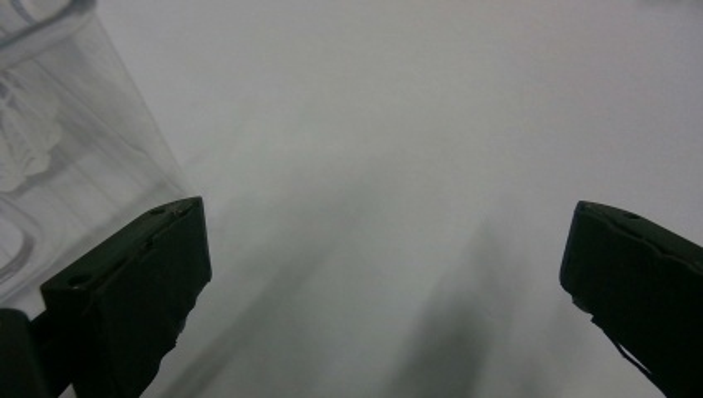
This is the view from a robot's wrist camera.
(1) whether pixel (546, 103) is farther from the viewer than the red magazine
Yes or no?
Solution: I can't answer that: there isn't a red magazine in the photo.
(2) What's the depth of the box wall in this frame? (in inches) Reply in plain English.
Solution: Close to 5.6 inches.
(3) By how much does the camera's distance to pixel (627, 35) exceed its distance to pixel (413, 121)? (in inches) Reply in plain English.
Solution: Depth difference is 1.9 inches.
